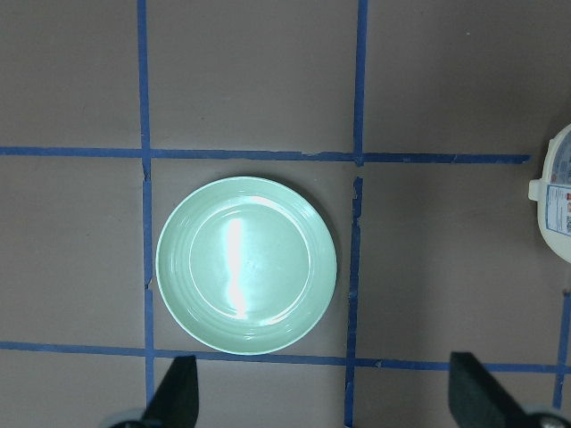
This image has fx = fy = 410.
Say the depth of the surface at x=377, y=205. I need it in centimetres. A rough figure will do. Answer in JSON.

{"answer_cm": 47}

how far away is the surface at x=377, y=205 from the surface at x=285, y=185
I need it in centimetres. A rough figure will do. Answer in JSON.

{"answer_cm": 11}

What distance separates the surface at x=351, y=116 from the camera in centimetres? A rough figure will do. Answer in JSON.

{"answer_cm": 46}

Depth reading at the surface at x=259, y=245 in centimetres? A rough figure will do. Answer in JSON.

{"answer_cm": 48}

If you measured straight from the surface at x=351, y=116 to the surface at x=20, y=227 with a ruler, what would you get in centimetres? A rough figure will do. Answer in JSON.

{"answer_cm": 41}

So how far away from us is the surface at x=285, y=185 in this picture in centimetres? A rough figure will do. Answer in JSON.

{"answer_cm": 47}

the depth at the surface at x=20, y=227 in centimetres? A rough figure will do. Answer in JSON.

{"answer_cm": 49}

